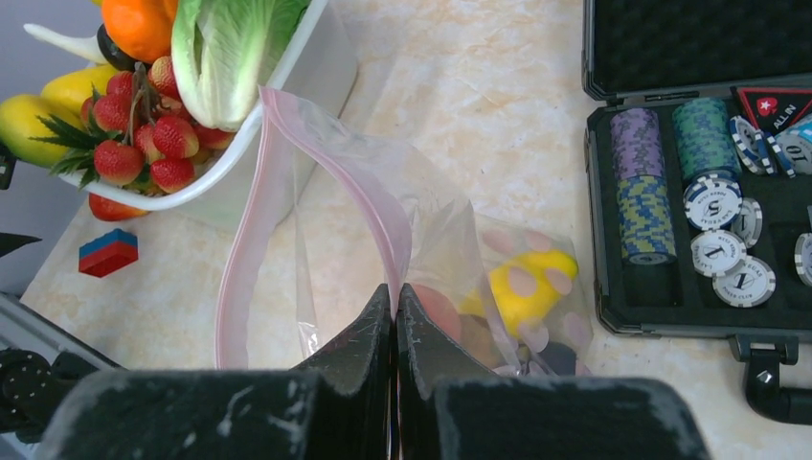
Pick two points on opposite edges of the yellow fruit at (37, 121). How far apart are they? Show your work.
Real span ~ 6.2 cm
Edges: (15, 154), (51, 101)
Span in the image = sqrt((51 - 15)**2 + (154 - 101)**2) = 64 px
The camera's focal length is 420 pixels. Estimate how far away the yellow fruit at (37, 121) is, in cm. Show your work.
Depth = focal length * real span / span in the image = 420 * 6.2 / 64 = 40.7 cm
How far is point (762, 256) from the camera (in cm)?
30.8
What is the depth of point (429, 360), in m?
0.081
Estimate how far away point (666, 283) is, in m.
0.335
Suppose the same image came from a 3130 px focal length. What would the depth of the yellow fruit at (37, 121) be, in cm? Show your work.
Depth = focal length * real span / span in the image = 3130 * 6.2 / 64 = 303.2 cm
